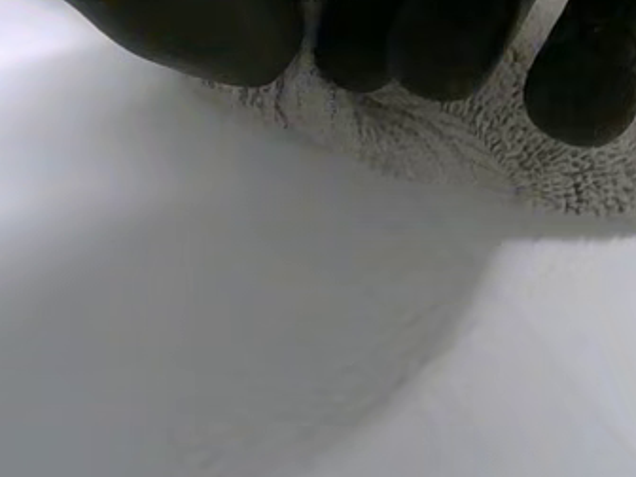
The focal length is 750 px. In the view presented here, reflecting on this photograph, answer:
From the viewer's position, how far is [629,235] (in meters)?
0.18

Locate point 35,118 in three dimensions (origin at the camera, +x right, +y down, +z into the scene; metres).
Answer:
(-0.053, -0.023, 0.140)

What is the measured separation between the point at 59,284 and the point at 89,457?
0.093 ft

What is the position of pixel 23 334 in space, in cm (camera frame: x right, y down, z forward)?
(-4.7, 1.5, 12.4)

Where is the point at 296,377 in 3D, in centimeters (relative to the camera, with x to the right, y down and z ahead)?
(-0.4, 2.4, 13.4)

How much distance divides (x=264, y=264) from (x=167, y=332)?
0.072 feet

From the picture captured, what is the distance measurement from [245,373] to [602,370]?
0.248 ft

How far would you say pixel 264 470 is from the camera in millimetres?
126

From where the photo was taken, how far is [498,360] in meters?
0.15

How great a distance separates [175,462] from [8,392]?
28 millimetres

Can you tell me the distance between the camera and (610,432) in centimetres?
14.9

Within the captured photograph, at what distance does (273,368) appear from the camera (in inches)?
5.26

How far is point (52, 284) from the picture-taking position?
0.421 ft

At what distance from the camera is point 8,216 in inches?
5.15

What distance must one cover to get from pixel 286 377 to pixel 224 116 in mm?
54

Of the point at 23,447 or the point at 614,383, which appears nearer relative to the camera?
the point at 23,447

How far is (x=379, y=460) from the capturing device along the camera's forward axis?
13.2 cm

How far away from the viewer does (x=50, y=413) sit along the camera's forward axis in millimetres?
121
